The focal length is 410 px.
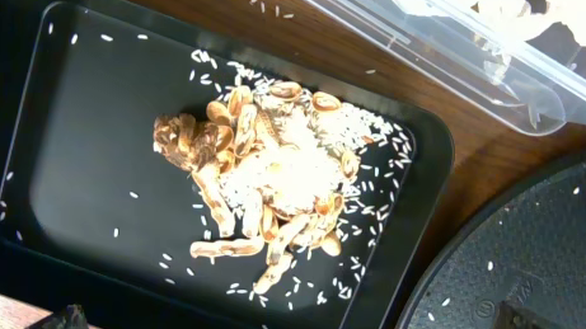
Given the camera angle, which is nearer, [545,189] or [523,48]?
[523,48]

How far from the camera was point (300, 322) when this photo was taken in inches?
11.11

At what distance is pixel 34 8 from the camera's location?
246 mm

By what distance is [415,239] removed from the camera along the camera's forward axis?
0.784ft

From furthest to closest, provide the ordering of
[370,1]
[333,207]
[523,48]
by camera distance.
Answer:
[333,207] > [370,1] > [523,48]

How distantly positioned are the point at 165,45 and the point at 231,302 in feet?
0.572

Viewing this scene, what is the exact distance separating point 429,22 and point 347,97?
2.51 inches

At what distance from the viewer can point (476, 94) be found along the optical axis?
10.19 inches

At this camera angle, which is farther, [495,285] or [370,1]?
[495,285]

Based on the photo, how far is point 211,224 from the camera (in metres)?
0.272

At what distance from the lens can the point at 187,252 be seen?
0.275m

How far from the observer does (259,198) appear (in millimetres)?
263

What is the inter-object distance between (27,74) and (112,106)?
0.183ft

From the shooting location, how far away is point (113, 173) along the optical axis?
26.9 centimetres

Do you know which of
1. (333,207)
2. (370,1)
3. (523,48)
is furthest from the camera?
(333,207)

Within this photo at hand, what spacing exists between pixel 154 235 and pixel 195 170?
64mm

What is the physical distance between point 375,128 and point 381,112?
11mm

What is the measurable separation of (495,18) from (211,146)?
163mm

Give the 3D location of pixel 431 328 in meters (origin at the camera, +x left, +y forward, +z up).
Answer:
(-0.096, 0.282, -0.114)

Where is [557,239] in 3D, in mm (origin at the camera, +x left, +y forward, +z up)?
(-177, 272, -50)

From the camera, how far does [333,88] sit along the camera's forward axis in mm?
246

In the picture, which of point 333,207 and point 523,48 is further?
point 333,207

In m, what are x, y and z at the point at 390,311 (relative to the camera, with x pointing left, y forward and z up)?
(-0.068, 0.282, -0.102)
